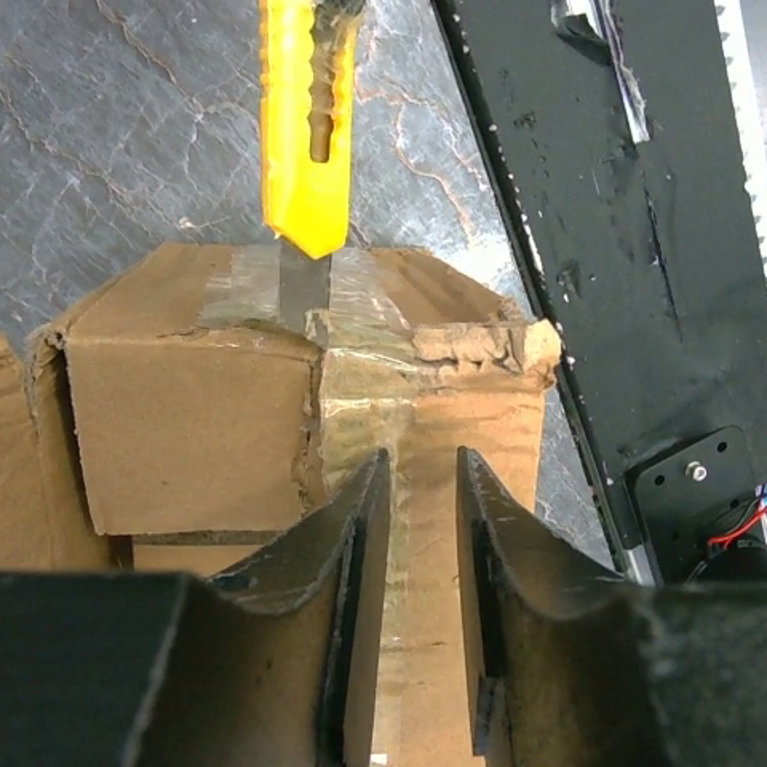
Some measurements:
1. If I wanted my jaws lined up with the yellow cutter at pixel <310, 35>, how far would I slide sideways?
left by 1.9 cm
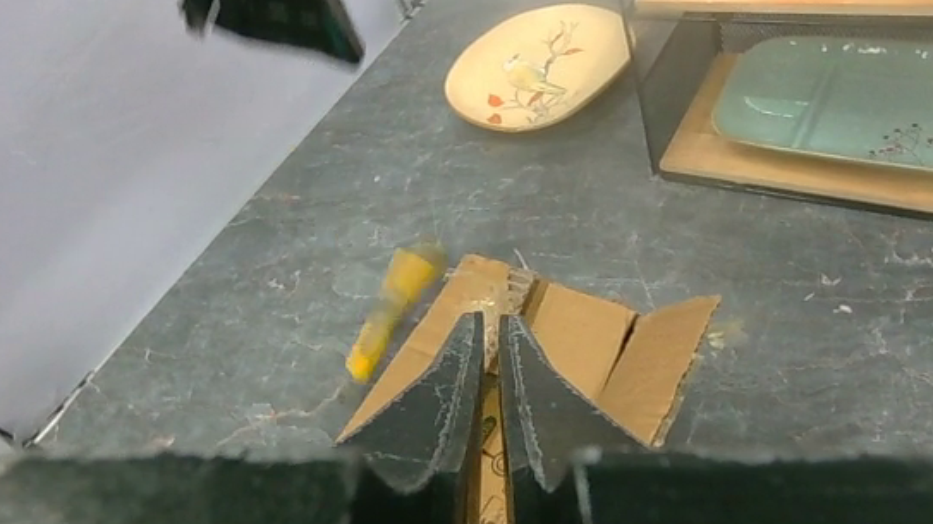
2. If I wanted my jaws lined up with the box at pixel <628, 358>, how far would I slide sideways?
right by 6.3 cm
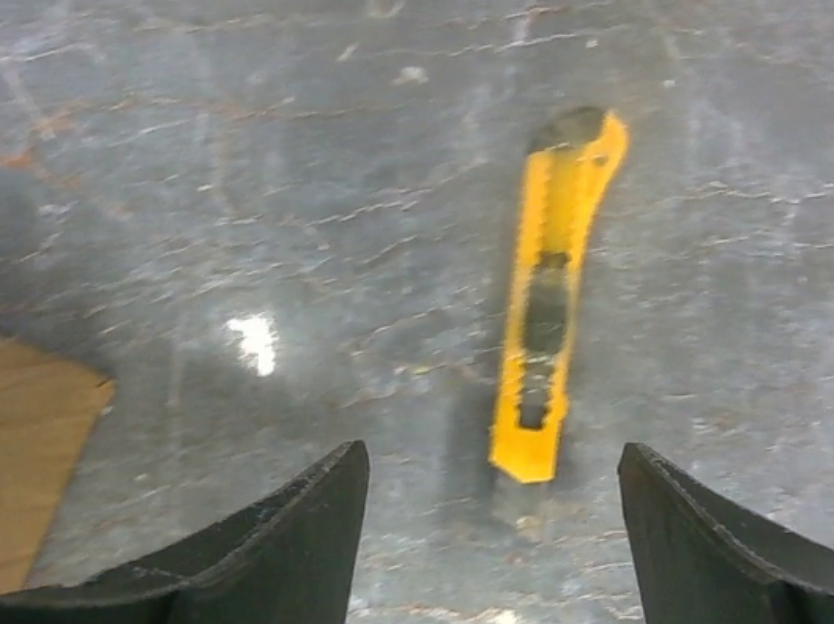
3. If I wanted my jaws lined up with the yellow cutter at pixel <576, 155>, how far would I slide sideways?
right by 2.8 cm
